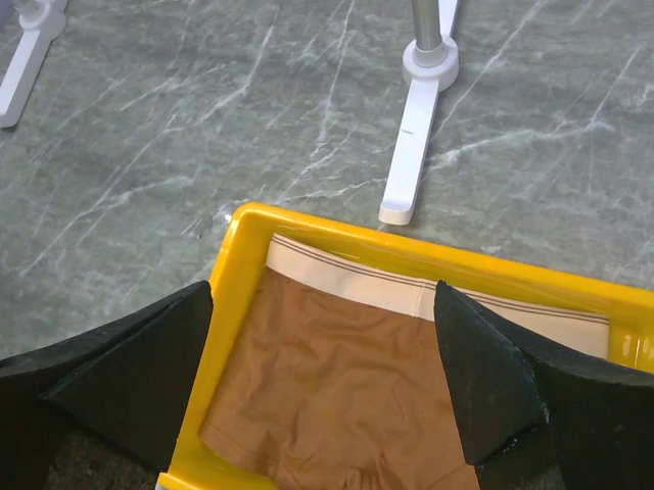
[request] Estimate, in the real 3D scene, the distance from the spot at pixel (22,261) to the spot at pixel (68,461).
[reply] Approx. 21.4 in
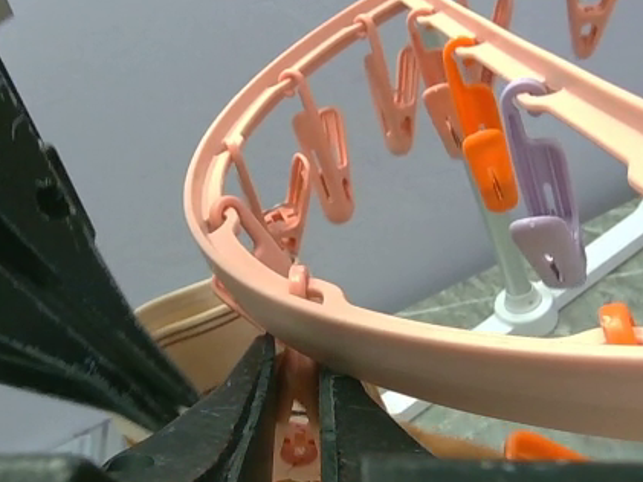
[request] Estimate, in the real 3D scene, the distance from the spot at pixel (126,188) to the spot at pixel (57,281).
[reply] Approx. 18.2 in
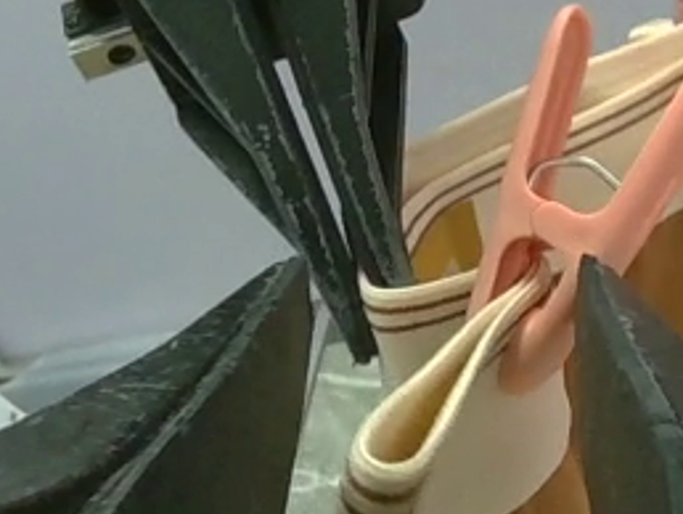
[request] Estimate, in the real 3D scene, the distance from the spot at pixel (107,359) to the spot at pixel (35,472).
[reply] Approx. 30.5 in
